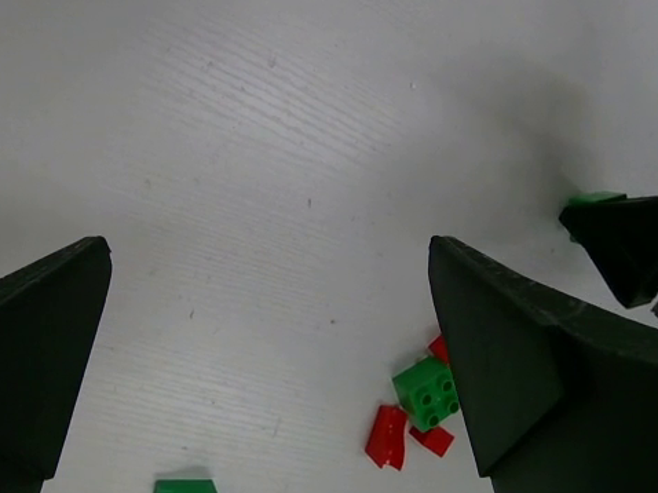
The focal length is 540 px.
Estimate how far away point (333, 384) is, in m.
0.323
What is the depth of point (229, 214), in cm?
28.7
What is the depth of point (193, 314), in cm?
28.6
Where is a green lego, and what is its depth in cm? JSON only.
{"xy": [424, 387], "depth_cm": 32.5}
